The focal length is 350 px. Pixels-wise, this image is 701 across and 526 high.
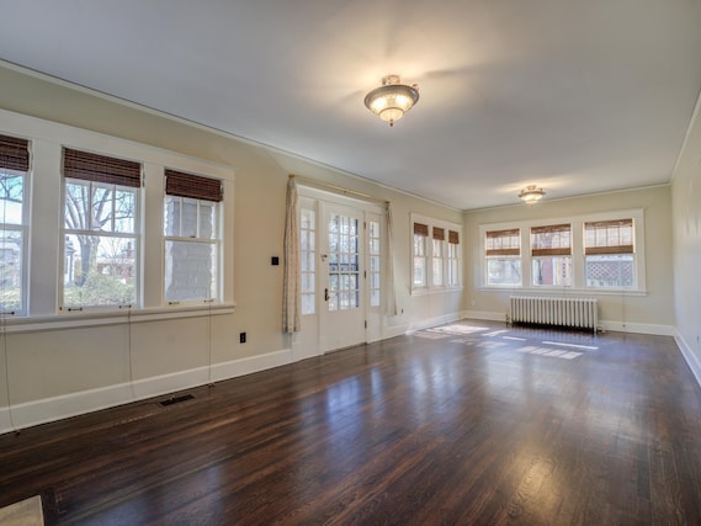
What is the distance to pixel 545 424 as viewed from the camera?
9.30ft

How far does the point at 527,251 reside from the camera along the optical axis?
322 inches

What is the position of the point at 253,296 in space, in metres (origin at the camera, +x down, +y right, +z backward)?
(0.41, -1.20, -4.22)

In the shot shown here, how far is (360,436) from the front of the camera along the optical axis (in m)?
2.59

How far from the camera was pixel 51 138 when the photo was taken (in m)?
2.78

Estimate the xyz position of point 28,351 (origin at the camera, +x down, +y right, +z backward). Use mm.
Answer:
(710, -2578, -2673)

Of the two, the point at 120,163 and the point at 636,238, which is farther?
the point at 636,238

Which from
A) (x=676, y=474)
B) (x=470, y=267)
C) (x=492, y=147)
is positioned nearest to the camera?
(x=676, y=474)

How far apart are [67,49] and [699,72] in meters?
4.92

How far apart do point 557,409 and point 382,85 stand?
3.20 metres

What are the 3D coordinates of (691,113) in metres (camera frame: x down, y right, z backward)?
(-1.52, 3.46, -3.71)

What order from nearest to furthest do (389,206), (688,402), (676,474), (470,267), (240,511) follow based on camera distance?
1. (240,511)
2. (676,474)
3. (688,402)
4. (389,206)
5. (470,267)

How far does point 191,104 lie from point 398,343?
4.60 m

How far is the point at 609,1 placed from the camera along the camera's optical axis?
2155 mm

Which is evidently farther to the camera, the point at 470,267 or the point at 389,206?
the point at 470,267

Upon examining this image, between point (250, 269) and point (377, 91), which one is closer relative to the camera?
point (377, 91)

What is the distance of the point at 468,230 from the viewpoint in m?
9.06

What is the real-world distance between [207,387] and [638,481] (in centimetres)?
355

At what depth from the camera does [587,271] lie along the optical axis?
7480 mm

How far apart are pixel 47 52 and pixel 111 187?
109cm

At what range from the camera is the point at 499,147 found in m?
4.56

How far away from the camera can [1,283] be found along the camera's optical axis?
8.50ft

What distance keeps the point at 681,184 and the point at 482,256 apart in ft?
13.4
